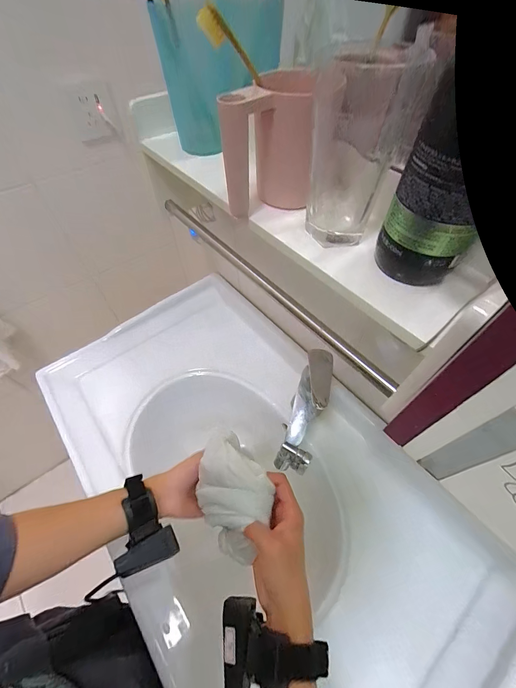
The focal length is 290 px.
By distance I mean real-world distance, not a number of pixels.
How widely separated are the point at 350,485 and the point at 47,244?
862 mm

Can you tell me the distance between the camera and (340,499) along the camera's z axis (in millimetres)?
509

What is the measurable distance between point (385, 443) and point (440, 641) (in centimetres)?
25.3

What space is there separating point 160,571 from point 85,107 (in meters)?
0.825

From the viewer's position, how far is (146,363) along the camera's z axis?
643 mm

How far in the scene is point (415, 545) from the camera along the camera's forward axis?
1.450 ft

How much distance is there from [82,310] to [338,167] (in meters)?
0.798

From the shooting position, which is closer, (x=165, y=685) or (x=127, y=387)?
(x=165, y=685)

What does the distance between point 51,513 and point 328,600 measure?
1.262 feet

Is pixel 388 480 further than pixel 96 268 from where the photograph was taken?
No

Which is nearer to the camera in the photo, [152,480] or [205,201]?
[152,480]

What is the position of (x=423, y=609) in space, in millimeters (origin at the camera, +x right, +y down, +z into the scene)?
(231, 371, 401)

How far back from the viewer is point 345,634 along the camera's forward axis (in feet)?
1.333

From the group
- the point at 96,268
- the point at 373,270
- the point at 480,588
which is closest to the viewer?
the point at 373,270

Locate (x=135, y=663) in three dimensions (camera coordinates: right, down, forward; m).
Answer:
(-0.147, 0.384, 0.344)

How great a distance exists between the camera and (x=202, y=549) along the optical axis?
490 mm

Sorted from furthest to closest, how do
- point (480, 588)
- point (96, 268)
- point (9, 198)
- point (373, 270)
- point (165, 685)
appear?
1. point (96, 268)
2. point (9, 198)
3. point (480, 588)
4. point (165, 685)
5. point (373, 270)

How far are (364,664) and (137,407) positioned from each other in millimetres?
545

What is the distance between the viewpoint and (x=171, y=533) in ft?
1.190

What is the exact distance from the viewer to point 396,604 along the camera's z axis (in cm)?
41.3

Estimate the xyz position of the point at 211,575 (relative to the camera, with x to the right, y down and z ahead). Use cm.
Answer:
(-7.8, 38.6, 47.9)

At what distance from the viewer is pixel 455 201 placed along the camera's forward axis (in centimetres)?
18.2

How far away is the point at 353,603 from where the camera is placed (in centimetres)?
42.5
